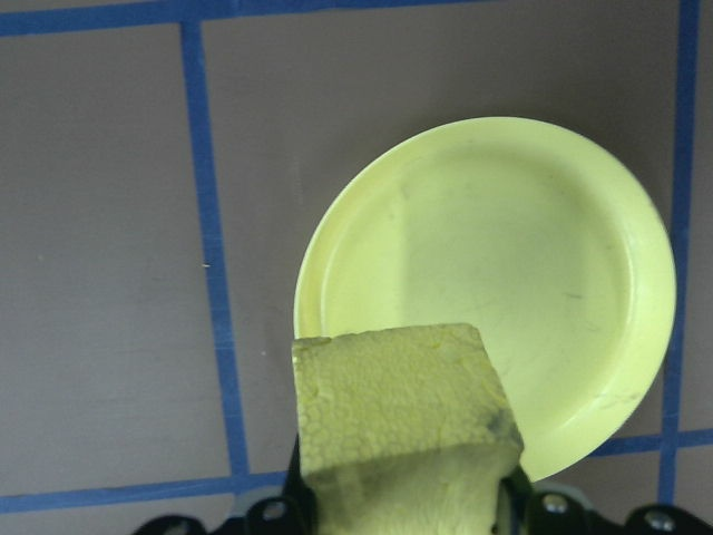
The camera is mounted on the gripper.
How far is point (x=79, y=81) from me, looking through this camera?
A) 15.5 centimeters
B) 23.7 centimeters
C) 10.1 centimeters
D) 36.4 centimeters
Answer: B
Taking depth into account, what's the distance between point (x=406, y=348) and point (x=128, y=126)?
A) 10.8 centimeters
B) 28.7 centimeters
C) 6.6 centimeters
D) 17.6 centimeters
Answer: D
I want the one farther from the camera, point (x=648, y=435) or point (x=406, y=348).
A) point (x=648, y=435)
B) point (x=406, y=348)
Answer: A
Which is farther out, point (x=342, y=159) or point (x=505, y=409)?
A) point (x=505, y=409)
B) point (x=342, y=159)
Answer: B
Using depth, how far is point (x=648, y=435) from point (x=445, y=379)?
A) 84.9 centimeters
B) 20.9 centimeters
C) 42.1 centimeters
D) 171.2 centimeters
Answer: B
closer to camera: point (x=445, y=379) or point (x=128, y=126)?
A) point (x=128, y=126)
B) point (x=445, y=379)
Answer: B
